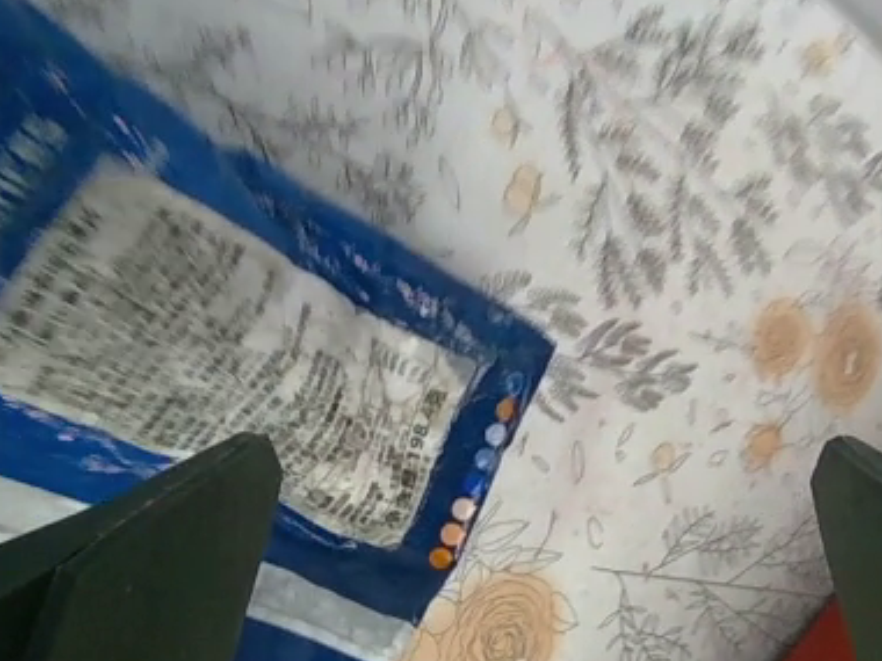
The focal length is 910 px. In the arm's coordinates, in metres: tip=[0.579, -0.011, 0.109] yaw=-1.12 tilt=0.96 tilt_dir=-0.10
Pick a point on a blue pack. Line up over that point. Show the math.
Blue pack: pixel (73, 293)
Spot straight below the gripper: (374, 401)
Gap right in the picture: about -0.059 m
Gap up in the picture: about 0.025 m
Picture right, in the arm's axes = (cos(yaw), sin(yaw)) = (cos(-1.12), sin(-1.12)) = (0.436, -0.900)
Picture up, in the arm's axes = (-sin(yaw), cos(yaw)) = (0.900, 0.436)
Move = gap right * picture right + gap up * picture up = -0.059 * (0.436, -0.900) + 0.025 * (0.900, 0.436) = (-0.003, 0.064) m
Goal = tip + move = (0.579, -0.011) + (-0.003, 0.064) = (0.576, 0.053) m
Distance to move = sqrt((-0.003)^2 + 0.064^2) = 0.064 m
Lined up before moving (within 0.02 m)? 0.064 >= 0.02, so no
